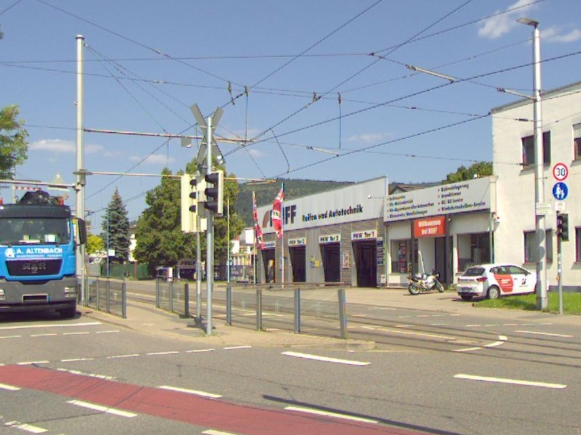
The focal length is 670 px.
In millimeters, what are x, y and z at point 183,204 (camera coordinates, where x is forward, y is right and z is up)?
(16951, -2747, 323)

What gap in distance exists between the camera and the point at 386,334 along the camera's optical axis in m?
13.9

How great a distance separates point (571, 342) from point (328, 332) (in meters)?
4.51

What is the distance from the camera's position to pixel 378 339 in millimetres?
12618

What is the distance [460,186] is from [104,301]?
2194 cm

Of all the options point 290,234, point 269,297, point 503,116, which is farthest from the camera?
point 290,234

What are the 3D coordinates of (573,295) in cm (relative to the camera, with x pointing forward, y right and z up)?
(2389, 977, -264)

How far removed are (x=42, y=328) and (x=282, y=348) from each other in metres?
5.81

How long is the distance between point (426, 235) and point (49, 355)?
3161cm

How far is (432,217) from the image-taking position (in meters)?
37.1

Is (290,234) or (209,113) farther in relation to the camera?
(290,234)

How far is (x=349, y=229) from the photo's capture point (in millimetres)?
45276

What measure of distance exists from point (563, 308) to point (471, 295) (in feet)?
20.1

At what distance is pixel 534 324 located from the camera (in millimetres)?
16532

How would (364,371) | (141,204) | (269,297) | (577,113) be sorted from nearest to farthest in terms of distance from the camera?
(364,371) → (269,297) → (577,113) → (141,204)

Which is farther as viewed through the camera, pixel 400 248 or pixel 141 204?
pixel 141 204

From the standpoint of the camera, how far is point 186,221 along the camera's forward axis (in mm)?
16954

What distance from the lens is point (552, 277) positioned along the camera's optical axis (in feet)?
100.0

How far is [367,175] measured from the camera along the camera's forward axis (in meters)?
43.4

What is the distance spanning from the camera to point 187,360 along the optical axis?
369 inches

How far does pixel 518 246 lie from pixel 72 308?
21.3 meters

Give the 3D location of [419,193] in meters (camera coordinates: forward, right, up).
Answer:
(38.30, 7.17, 1.26)
